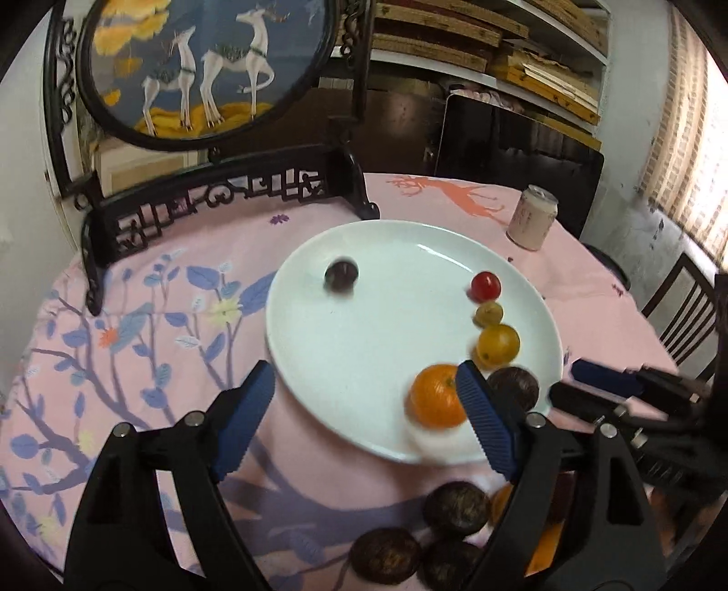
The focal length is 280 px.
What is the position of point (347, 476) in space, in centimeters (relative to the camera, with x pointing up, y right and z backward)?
(-11.7, -1.0, -14.6)

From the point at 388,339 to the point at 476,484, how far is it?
0.135 metres

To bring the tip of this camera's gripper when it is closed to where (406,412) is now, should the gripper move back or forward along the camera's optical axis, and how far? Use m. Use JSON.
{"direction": "forward", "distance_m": 0.048}

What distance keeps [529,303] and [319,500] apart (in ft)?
0.835

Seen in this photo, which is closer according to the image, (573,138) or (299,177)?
(299,177)

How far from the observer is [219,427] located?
0.229 ft

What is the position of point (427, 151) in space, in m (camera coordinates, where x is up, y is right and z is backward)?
(0.544, 0.250, -0.995)

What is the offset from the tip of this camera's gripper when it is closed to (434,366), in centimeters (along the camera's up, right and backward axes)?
(-1.5, 4.6, -4.1)

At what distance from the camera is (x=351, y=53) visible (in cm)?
26.6

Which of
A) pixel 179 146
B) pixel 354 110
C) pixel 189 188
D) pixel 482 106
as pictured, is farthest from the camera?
pixel 482 106

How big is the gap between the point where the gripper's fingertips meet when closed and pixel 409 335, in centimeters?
10.8

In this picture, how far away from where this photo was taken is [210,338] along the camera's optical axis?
205mm

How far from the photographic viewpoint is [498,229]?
1.348ft

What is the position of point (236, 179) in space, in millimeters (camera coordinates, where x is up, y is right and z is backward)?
(135, -156, -301)

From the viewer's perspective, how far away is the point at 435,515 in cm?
11.8

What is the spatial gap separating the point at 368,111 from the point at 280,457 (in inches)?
41.62

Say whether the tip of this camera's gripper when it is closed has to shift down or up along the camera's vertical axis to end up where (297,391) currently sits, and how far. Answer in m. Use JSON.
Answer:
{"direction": "down", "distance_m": 0.025}

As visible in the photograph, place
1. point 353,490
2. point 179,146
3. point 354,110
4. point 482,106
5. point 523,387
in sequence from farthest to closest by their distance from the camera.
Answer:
point 482,106 > point 354,110 > point 179,146 > point 523,387 > point 353,490

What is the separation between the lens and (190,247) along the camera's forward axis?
286 mm

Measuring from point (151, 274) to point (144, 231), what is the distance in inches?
2.73

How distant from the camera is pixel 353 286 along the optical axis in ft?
0.865

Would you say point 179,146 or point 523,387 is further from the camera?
point 179,146

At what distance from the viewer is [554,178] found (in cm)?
103.4

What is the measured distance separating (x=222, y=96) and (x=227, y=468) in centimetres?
32.9

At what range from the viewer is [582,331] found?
0.258 m

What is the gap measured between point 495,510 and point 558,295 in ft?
0.907

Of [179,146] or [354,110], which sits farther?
[354,110]
